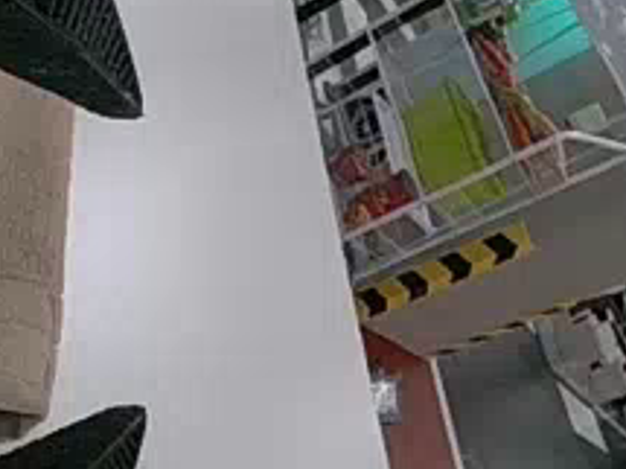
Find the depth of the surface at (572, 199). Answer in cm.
226.3 centimetres
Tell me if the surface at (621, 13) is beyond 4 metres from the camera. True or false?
False
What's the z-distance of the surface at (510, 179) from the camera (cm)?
178.4 centimetres
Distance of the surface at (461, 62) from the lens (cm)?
227.9 centimetres
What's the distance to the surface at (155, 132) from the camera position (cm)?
47.3 centimetres
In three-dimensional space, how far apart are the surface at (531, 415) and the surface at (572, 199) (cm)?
317.6 centimetres
